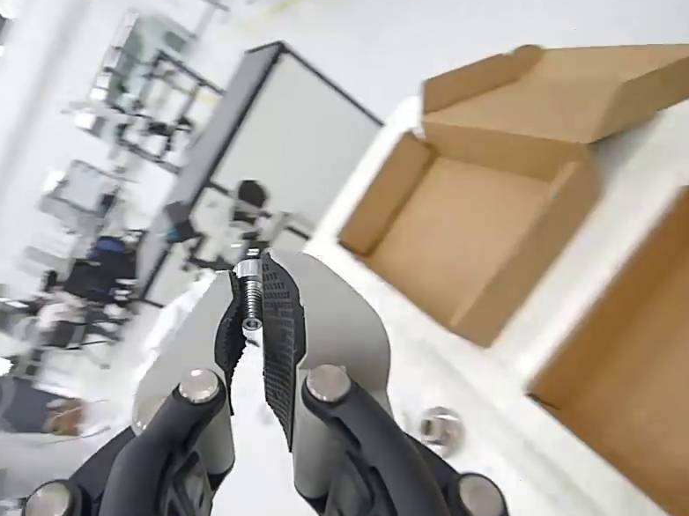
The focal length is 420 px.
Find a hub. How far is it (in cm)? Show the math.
Pixel: (440, 425)
Edges: (421, 415), (462, 444)
Span in the image = sqrt((462 - 421)^2 + (444 - 415)^2) = 50 px
Physical span ≈ 5.3 cm
Depth = focal length * physical span / span in the image = 420 * 5.3 / 50 = 44.5 cm
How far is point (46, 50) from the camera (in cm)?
520.2
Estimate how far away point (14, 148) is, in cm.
545.0
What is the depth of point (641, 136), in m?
0.422
